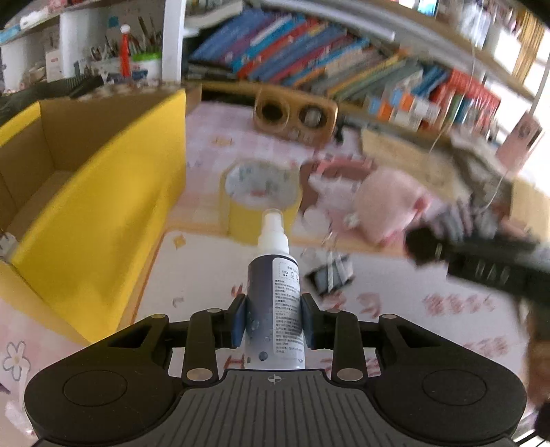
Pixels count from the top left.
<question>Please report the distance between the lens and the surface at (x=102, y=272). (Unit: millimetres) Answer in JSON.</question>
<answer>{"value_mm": 140}</answer>
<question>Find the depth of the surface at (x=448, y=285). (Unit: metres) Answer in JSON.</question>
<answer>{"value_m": 0.259}</answer>
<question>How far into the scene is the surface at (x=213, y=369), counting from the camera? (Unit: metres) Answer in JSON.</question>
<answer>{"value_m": 0.062}</answer>
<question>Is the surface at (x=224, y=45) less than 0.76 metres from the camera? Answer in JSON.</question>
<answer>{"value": true}</answer>
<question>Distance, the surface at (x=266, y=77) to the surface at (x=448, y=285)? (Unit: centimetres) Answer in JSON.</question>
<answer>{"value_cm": 57.0}</answer>
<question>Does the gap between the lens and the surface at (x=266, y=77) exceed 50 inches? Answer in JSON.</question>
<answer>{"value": false}</answer>
